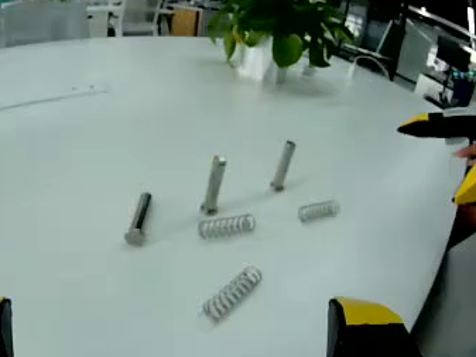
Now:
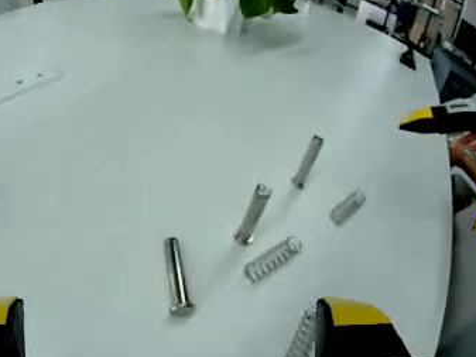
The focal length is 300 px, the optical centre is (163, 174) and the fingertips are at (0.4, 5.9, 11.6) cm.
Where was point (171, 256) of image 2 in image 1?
[142, 204]
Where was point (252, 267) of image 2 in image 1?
[204, 226]
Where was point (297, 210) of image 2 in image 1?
[267, 204]
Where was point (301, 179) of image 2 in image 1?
[279, 183]
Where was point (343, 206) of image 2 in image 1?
[313, 208]
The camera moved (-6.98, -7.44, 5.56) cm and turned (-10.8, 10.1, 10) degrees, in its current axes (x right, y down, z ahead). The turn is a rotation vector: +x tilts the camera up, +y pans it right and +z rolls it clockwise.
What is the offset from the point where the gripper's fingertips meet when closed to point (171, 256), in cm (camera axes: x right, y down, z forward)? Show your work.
Match in image 1: (142, 204)
Lens distortion: small
With the camera's turn undone = (142, 204) rotated by (10.8, -10.1, -10) degrees = (89, 155)
Shift in y = 155 - 256 = -101 px
Pixels from centre = 155 - 174 = -19 px
Depth = (focal length * move down - pixels from centre * move ahead) / shift = (300 * (-7.44) - (-19) * 5.56) / (-101) = (-2232 - (-105.64)) / (-101) = -2126.36 / (-101) = 21.1 cm
Right of the camera ~ 0.6 cm
Down from the camera ~ 5.9 cm
From the fingertips = (right, down, depth) - fingertips = (0.6, 5.9, 21.1) - (0.4, 5.9, 11.6) = (0.2, 0.0, 9.5) cm
Would closing now pinch that exact spot? no
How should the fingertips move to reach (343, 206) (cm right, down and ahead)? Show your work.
Match in image 1: (313, 208)
Lens distortion: too large to triangulate
Depth by eye ~ 24.8 cm
Right of the camera ~ 17.3 cm
Down from the camera ~ 3.1 cm
From the fingertips = (right, down, depth) - fingertips = (17.3, 3.1, 24.8) - (0.4, 5.9, 11.6) = (16.9, -2.8, 13.2) cm
Would closing now pinch that exact spot? no
